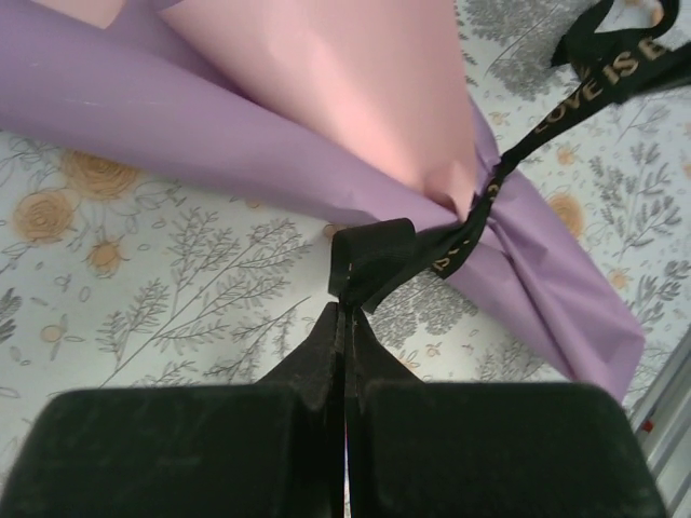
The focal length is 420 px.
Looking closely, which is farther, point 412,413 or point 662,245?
point 662,245

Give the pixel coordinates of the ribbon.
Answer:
(543, 126)

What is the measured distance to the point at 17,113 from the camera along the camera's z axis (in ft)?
0.591

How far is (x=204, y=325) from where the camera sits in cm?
24.8

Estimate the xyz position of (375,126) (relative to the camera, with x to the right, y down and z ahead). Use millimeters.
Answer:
(19, -73, 232)

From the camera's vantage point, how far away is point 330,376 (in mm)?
86

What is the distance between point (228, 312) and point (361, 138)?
0.417ft

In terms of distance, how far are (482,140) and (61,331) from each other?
0.887 feet

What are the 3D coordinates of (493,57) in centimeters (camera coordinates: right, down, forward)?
(12.1, -16.0, 33.2)

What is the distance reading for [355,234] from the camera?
131 millimetres

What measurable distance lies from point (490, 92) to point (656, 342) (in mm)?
245

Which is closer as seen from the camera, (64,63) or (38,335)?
(64,63)

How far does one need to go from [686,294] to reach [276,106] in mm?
374

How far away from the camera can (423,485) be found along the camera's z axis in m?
0.029

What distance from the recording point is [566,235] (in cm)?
27.3

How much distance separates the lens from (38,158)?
23.4 cm

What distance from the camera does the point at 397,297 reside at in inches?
11.18

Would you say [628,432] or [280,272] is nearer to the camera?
[628,432]
